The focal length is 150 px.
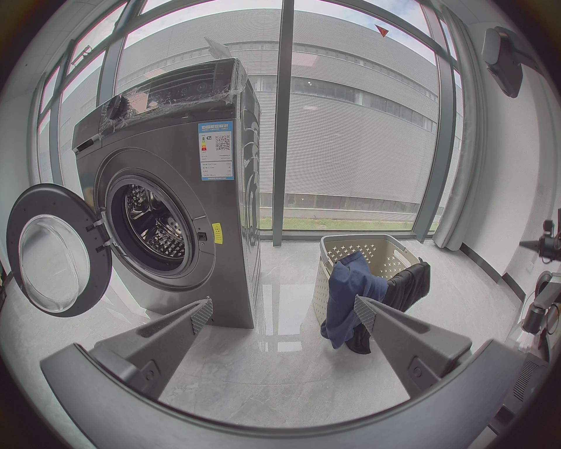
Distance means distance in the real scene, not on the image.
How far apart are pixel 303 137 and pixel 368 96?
0.602m

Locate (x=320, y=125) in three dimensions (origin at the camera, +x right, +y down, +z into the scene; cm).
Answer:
(27.7, -67.4, 91.4)

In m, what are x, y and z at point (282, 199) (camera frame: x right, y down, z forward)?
(0.014, -0.160, 0.981)

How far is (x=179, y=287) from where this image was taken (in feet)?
1.452

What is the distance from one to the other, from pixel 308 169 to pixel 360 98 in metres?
0.665

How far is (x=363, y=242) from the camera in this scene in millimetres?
632

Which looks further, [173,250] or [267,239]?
[267,239]

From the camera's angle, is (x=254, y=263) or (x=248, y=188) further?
(x=254, y=263)

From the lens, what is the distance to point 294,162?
1.028 metres

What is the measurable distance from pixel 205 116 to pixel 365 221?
140.5 centimetres

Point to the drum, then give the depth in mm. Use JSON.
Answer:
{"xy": [149, 224], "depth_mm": 521}

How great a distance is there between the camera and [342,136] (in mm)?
948

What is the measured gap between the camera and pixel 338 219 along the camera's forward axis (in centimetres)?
125.3

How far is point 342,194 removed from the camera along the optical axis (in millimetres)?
1154

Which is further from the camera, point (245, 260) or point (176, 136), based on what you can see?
point (245, 260)

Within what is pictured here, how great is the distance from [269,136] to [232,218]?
784 mm

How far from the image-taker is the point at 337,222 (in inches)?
49.83

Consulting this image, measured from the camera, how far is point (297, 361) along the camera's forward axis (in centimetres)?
45.1
